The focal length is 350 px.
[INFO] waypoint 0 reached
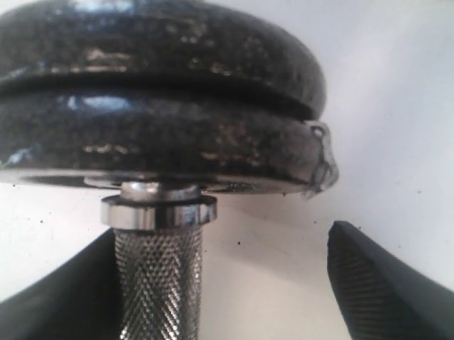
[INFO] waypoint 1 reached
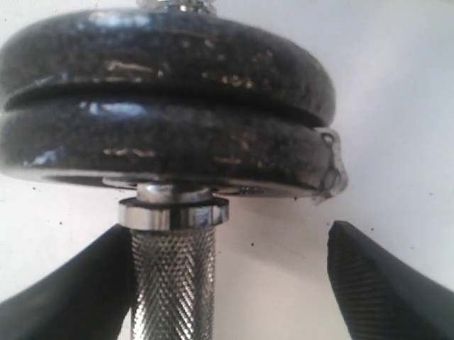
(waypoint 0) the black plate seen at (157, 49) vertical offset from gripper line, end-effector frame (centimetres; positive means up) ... +6.8
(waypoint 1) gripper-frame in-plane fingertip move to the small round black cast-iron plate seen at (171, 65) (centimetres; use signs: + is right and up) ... [-1.1, +6.5]
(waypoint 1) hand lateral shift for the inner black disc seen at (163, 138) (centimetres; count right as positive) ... -1.2
